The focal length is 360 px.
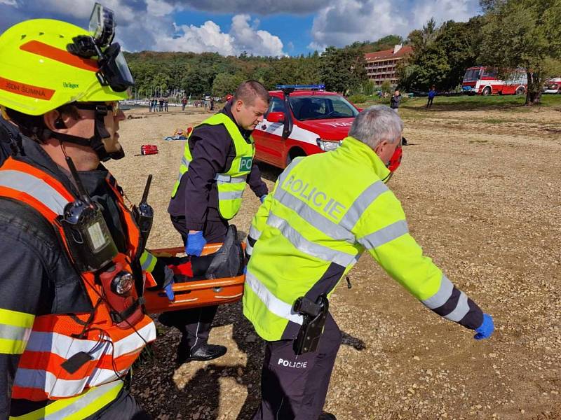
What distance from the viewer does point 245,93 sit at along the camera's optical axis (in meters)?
2.84

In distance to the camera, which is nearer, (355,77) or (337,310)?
(337,310)

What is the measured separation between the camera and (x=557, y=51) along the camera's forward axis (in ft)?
66.7

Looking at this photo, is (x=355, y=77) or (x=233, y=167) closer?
(x=233, y=167)

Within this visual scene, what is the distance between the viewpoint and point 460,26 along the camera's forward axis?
40.9 meters

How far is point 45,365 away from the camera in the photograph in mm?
1155

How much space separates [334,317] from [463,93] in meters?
40.1

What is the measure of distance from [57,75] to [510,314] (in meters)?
4.06

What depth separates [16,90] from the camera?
3.84 feet

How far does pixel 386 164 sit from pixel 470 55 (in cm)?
4522

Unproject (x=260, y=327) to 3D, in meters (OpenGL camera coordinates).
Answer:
(-0.10, -0.62, -1.86)

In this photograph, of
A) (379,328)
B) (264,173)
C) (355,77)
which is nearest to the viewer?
(379,328)

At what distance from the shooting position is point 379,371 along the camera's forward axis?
2838mm

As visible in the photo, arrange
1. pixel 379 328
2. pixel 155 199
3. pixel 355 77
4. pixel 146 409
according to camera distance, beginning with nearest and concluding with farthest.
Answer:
pixel 146 409 → pixel 379 328 → pixel 155 199 → pixel 355 77

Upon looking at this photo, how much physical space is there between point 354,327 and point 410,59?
48895mm

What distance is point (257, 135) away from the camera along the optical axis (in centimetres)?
830

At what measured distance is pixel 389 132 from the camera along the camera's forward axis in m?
1.73

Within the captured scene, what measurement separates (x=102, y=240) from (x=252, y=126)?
1.97 metres

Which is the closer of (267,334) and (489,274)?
(267,334)

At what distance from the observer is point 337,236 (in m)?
1.64

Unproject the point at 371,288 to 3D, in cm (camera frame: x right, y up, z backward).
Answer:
(101, -87, -397)

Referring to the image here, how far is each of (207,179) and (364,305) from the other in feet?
6.91

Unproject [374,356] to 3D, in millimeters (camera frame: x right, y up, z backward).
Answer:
(794, -1237, -2998)
